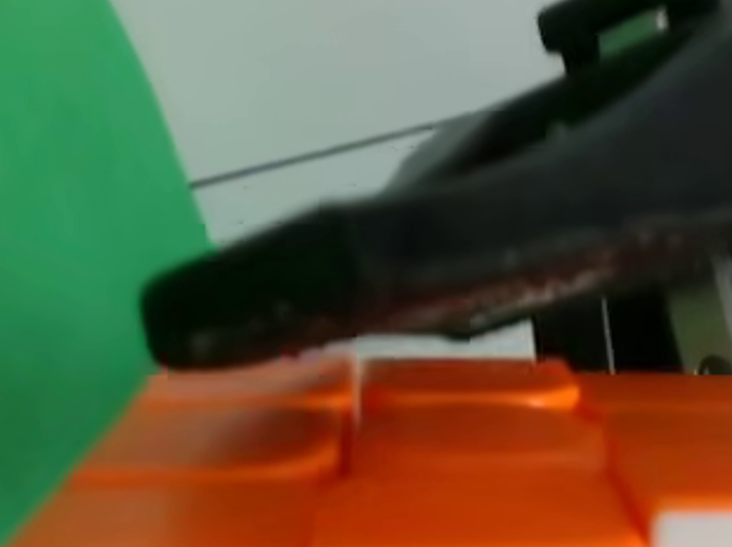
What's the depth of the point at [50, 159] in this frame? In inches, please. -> 22.6 inches
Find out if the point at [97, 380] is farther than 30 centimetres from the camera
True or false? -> true
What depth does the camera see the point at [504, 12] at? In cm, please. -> 62.1 centimetres
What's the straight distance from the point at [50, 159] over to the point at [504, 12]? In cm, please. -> 20.1 centimetres
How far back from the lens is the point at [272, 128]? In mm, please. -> 669 millimetres
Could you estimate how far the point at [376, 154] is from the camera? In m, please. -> 0.666 metres
